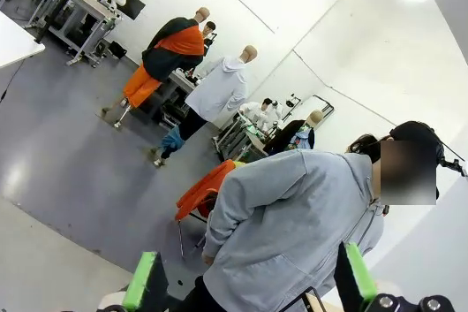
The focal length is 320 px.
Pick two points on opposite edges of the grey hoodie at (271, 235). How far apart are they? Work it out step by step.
Actual size: about 55.0 cm
Edge pixels: (213, 263), (371, 188)
Size in pixels = sqrt((371 - 213)^2 + (263 - 188)^2) = 175 px
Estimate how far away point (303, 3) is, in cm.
552.7
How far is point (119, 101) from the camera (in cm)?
367.6
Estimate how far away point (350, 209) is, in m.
0.897
